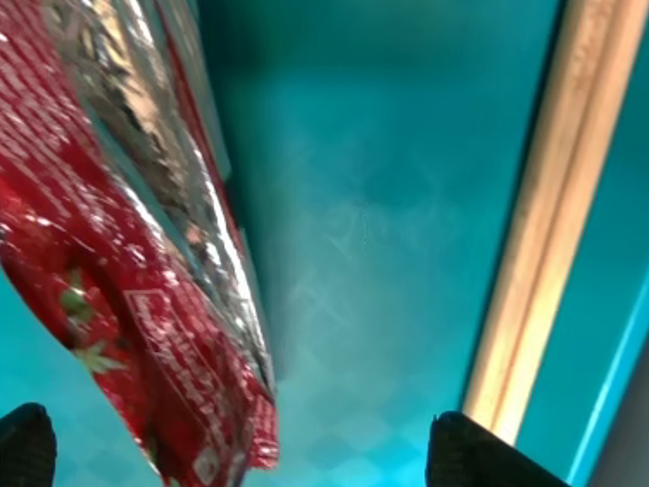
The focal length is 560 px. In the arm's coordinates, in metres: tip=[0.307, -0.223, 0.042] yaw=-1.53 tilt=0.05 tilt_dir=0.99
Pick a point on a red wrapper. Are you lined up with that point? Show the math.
Red wrapper: pixel (85, 183)
Where the gripper would land: (241, 379)
Gap right in the image ~ -0.022 m
Gap up in the image ~ 0.043 m
Image right, in the arm's axes = (cos(yaw), sin(yaw)) = (cos(-1.53), sin(-1.53)) = (0.041, -0.999)
Image up, in the arm's axes = (-sin(yaw), cos(yaw)) = (0.999, 0.041)
Move = gap right * image right + gap up * image up = -0.022 * (0.041, -0.999) + 0.043 * (0.999, 0.041) = (0.042, 0.024) m
Goal = tip + move = (0.307, -0.223) + (0.042, 0.024) = (0.349, -0.199) m
Distance to move = sqrt(0.042**2 + 0.024**2) = 0.048 m
Lined up (within 0.02 m)? 0.048 >= 0.02, so no
